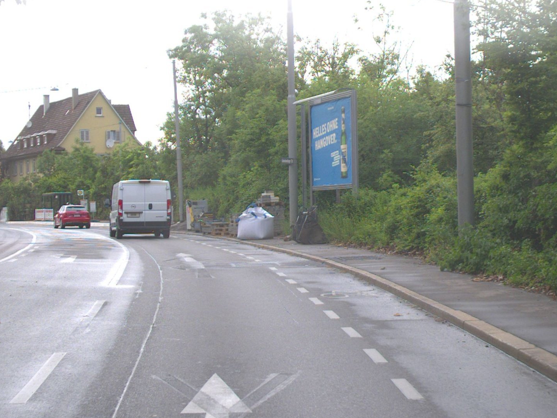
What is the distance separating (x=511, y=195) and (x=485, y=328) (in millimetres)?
9549

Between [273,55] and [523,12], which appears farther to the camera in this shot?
[273,55]

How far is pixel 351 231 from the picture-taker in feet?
118

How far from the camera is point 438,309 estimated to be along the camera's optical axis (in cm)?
1614

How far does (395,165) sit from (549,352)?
2892cm

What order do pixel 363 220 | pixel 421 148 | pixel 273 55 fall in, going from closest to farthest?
1. pixel 363 220
2. pixel 421 148
3. pixel 273 55

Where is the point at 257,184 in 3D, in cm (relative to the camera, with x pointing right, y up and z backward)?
(-87, 103, -5572)

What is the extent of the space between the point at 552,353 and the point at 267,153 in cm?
4939

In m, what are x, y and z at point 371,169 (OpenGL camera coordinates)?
(2.69, 1.14, -38.58)

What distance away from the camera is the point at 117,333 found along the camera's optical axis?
561 inches

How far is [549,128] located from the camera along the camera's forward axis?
2133cm

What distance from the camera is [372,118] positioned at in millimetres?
41463

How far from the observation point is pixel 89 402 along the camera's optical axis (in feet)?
31.5

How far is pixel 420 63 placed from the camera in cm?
4515

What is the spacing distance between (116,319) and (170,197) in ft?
113

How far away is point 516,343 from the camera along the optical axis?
12226 millimetres

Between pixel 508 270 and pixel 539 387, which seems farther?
pixel 508 270

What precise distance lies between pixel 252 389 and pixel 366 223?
77.3 ft

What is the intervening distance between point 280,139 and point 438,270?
30089mm

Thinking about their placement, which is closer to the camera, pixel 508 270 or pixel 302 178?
pixel 508 270

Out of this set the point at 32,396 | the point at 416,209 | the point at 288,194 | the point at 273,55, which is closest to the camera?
the point at 32,396

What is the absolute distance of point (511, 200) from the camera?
2179 centimetres

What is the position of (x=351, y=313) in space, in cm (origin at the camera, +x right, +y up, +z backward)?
(89, -126, -1613)
